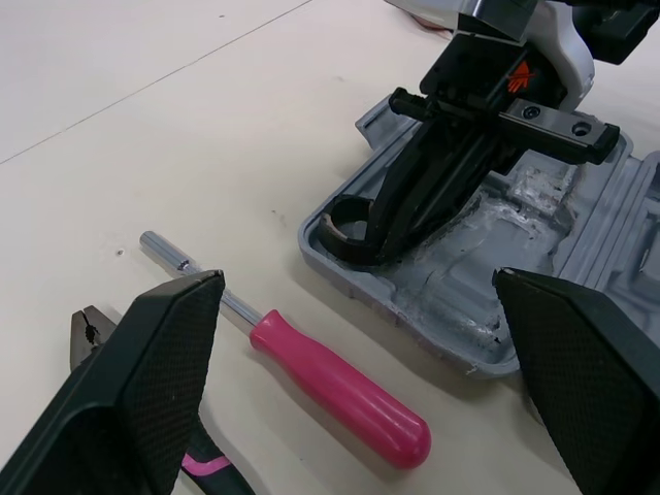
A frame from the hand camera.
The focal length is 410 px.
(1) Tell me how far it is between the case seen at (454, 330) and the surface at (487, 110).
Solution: 9.8 centimeters.
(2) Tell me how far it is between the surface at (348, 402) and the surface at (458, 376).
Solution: 5.6 centimeters.
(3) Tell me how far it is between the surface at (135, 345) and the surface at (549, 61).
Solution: 17.9 centimeters.
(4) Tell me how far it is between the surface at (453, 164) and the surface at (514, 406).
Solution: 11.0 centimeters.
